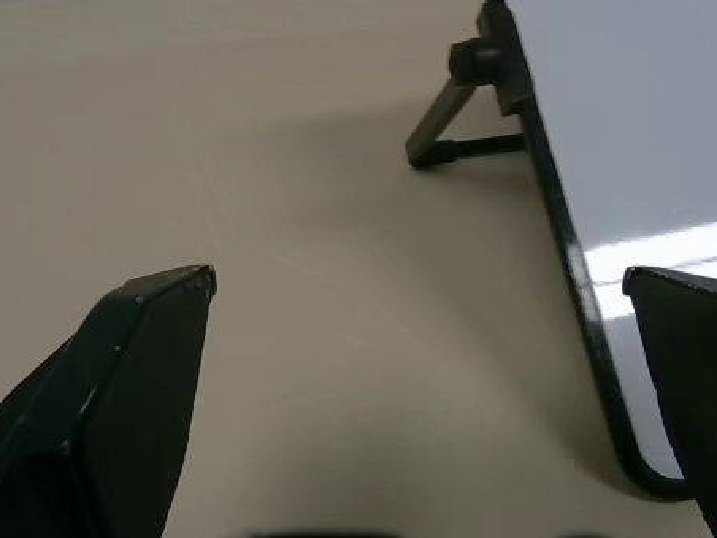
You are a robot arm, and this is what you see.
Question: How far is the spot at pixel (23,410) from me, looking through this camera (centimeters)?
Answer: 6.4 centimeters

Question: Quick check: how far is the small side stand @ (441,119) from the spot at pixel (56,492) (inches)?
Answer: 7.6 inches

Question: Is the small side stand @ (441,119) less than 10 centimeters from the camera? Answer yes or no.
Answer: no

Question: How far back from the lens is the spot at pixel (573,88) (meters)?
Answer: 0.179 meters

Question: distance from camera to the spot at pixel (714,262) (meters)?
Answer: 0.169 meters

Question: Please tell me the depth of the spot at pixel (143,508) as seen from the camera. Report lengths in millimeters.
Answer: 75 millimeters

